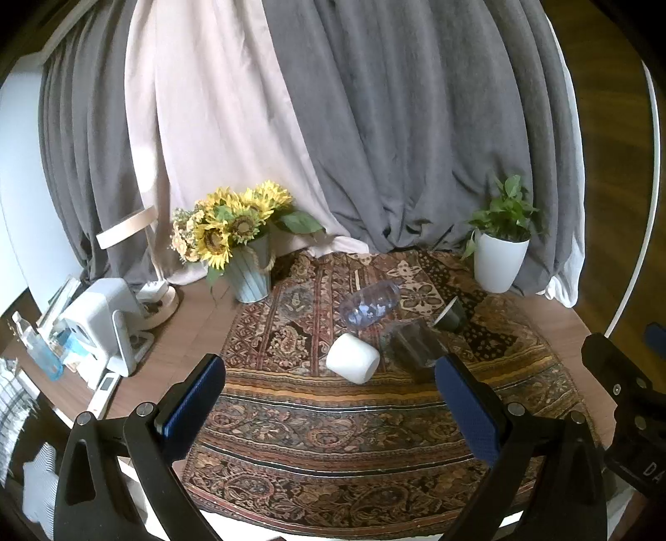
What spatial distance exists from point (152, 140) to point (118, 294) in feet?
1.422

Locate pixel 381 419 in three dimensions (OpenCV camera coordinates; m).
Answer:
(0.074, 0.200, 0.331)

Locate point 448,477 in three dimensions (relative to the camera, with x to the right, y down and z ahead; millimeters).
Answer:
(153, 253, 234)

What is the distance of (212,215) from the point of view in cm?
44.4

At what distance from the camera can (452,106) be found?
0.462m

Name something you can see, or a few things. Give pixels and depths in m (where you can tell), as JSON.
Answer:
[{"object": "white potted plant", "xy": [500, 262], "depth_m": 0.481}, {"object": "clear plastic bottle", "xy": [369, 304]}, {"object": "white cup", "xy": [353, 358], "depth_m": 0.369}, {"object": "sunflower bucket", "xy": [250, 275], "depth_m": 0.561}, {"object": "small dark green cup", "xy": [451, 315], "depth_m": 0.430}, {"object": "patterned rug", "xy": [333, 437], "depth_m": 0.314}]

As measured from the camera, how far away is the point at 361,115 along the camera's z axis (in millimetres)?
470

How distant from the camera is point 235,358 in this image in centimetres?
45.9

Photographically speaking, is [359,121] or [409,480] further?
[359,121]

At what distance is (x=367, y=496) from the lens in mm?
233

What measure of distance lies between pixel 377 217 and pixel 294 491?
0.586 m

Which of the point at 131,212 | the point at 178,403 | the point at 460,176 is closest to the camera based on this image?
the point at 178,403

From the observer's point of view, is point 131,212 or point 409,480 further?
point 131,212

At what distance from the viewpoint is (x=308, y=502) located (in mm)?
232

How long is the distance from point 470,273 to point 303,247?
0.458 meters

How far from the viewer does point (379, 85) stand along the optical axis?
0.418 metres

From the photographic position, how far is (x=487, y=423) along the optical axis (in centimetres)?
6.0

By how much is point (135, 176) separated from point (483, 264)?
1.027 metres
